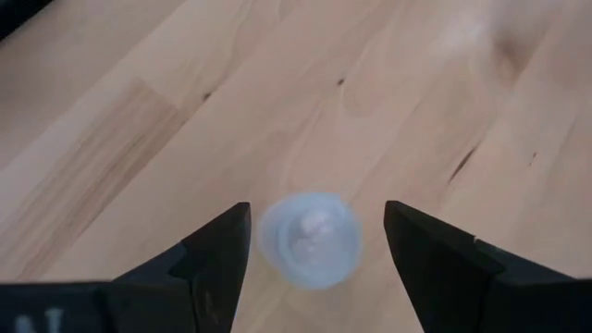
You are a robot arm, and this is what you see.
- the small white bottle depth estimate: 15.5 cm
- the small white bottle physical width: 5.4 cm
